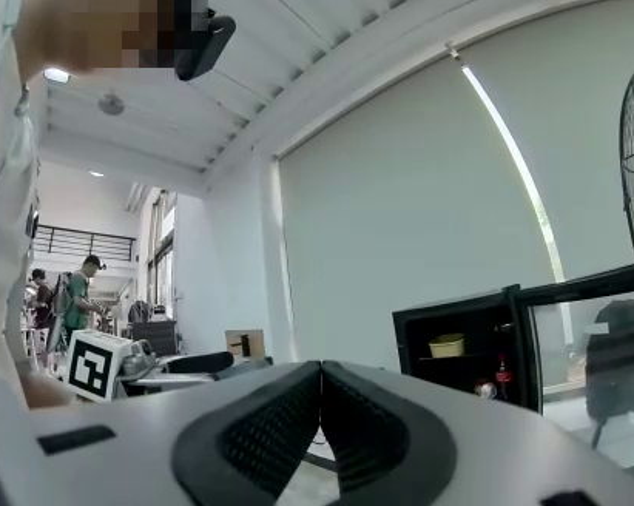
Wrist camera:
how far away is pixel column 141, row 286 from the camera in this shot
5.91 metres.
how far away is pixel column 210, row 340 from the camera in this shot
2.41 metres.
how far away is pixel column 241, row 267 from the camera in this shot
2.09 metres.
